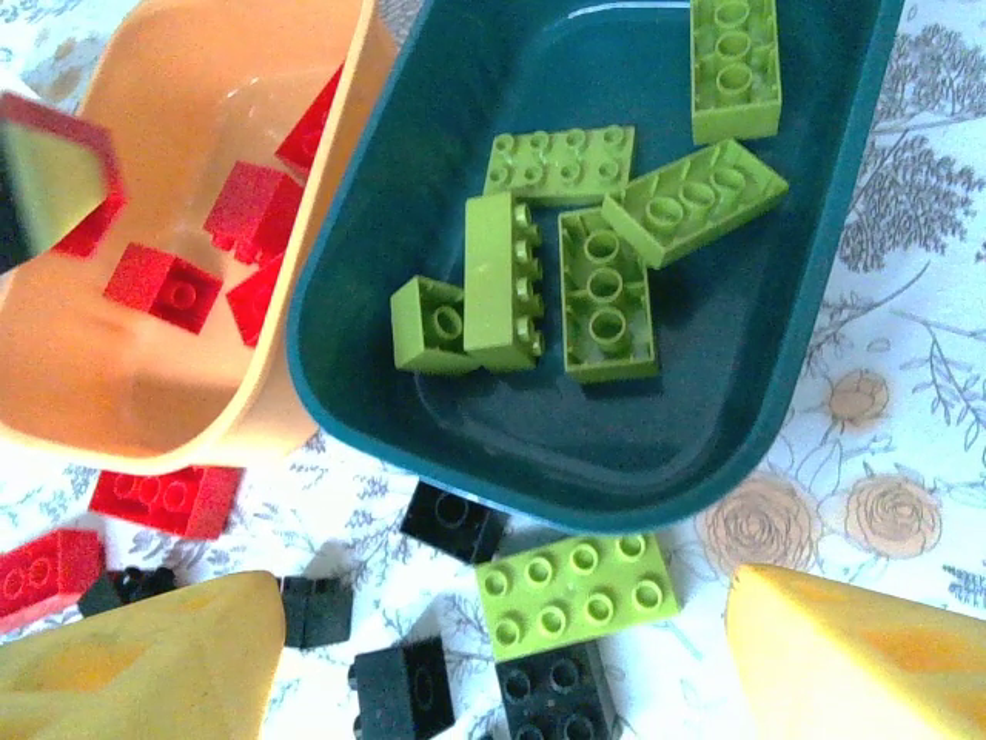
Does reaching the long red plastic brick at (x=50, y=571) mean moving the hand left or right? left
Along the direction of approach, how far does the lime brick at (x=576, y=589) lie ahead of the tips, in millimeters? 78 mm
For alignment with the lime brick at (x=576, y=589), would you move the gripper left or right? right
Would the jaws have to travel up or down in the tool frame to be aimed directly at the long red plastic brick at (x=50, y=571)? down
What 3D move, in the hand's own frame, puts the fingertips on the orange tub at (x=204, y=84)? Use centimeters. left: 16.6 cm, then up: 7.6 cm, then forward: 30.9 cm
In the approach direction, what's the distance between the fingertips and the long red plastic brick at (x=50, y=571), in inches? 5.5 in
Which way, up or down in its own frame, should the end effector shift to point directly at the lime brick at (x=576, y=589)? down
